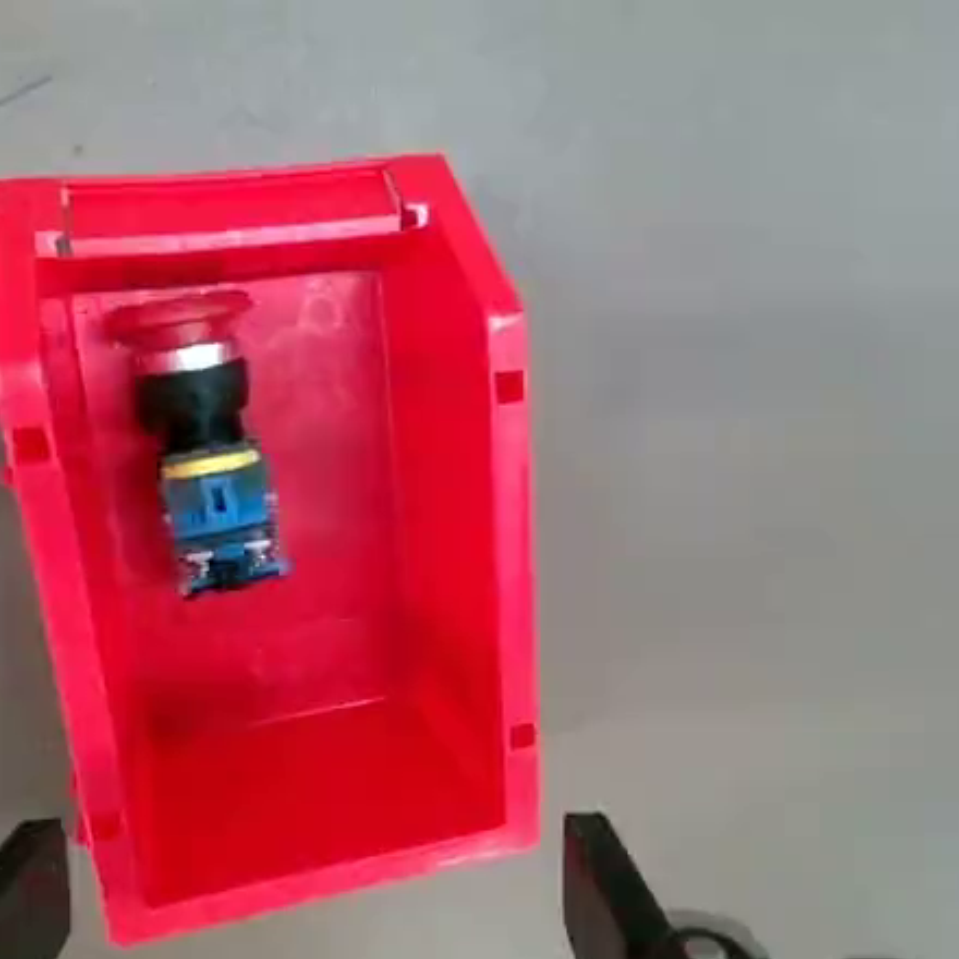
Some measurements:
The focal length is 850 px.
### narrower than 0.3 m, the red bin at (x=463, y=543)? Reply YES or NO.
YES

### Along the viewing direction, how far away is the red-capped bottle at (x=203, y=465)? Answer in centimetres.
21.9 cm

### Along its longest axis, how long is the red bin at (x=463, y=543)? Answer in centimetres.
18.1 cm

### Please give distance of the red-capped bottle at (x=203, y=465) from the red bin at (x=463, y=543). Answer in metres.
0.070 m

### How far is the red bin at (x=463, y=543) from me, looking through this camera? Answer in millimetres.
215 mm

